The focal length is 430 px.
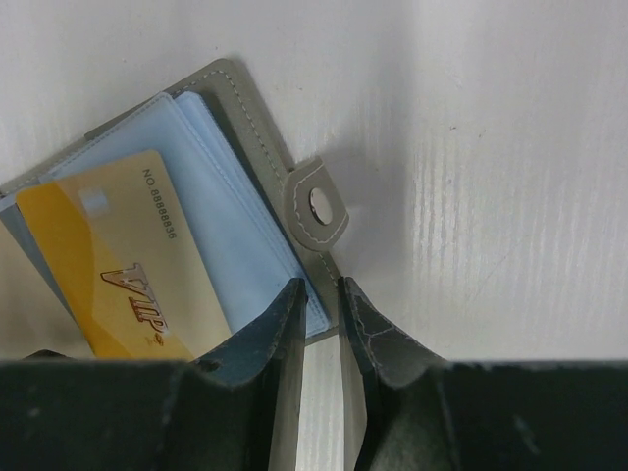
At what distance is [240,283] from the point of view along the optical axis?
0.501ft

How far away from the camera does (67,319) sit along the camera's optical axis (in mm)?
165

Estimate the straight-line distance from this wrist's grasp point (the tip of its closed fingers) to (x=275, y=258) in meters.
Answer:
0.018

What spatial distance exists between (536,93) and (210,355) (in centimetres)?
12.6

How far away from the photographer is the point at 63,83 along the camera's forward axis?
0.150 meters

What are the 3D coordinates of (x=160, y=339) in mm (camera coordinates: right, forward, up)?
(-58, 162, -39)

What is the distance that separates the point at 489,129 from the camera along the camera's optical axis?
0.455ft

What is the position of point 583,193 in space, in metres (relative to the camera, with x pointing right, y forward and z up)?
(0.092, 0.141, 0.014)

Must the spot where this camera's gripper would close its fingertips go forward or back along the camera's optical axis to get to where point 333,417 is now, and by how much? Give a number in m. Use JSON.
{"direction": "forward", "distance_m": 0.026}

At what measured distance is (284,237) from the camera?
0.150 metres

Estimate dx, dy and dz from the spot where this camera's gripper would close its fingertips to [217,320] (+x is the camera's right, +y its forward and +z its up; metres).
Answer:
(-0.038, 0.008, -0.014)

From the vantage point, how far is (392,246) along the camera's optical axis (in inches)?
6.03

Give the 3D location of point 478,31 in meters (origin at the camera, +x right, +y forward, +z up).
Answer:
(0.052, 0.131, 0.064)

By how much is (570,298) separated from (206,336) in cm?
13.5

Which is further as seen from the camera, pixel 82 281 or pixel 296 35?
pixel 82 281

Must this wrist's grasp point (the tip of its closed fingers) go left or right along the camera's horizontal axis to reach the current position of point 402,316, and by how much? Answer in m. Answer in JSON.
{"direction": "right", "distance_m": 0.031}

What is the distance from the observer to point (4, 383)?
0.033m

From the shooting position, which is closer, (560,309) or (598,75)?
(598,75)

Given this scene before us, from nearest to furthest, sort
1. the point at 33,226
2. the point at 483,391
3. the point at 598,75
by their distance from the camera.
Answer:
the point at 483,391
the point at 598,75
the point at 33,226

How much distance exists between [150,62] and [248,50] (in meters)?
0.034

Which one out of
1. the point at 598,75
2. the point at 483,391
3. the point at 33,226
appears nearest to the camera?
the point at 483,391

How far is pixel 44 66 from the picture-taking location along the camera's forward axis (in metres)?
0.149

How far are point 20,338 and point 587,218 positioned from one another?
21.8 cm

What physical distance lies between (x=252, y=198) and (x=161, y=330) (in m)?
0.063

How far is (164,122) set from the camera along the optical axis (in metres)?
0.138
